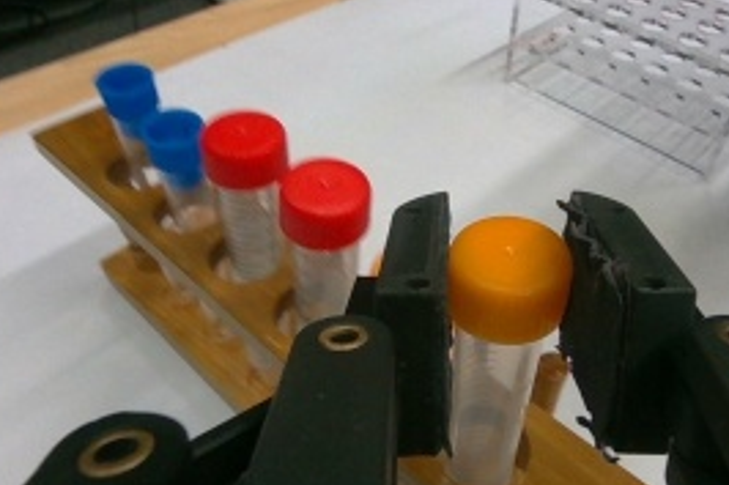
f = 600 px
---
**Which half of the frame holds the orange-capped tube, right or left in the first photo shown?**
right

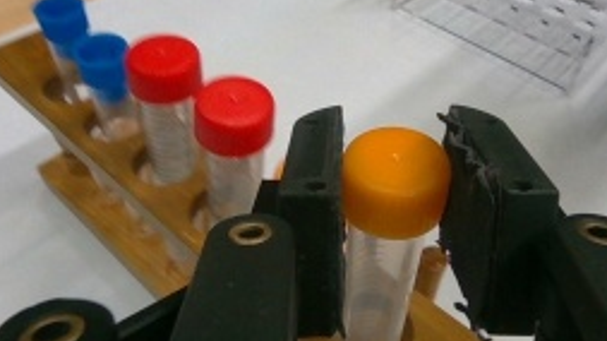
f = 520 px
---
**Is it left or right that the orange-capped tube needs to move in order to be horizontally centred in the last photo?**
left

